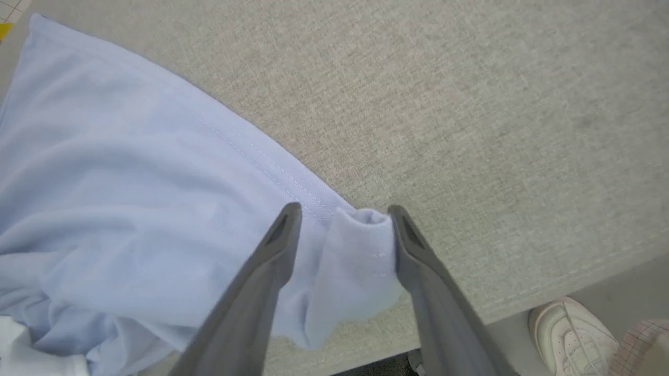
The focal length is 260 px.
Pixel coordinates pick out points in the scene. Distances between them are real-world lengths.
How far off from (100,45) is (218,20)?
0.11 m

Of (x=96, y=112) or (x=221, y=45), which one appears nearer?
(x=221, y=45)

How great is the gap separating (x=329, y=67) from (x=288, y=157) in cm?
5.2

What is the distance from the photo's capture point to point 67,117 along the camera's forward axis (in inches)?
7.10

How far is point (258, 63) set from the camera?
14.4cm

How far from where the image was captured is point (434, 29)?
121mm

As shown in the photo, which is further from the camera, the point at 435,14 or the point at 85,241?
the point at 85,241

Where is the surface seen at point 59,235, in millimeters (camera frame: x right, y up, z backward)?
(-184, -33, -164)

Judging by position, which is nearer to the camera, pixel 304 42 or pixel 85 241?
pixel 304 42

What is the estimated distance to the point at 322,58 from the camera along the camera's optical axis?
0.13 m

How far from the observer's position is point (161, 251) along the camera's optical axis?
0.15 m

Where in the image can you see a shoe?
(570,329)

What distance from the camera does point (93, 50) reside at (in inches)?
7.27

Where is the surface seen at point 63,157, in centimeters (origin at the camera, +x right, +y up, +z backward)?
(-18.6, 2.0, -16.9)

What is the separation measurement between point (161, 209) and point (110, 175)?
0.05m

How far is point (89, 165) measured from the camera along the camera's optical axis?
169 millimetres

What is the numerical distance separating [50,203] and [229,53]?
0.550 ft

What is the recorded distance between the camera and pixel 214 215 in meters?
0.15
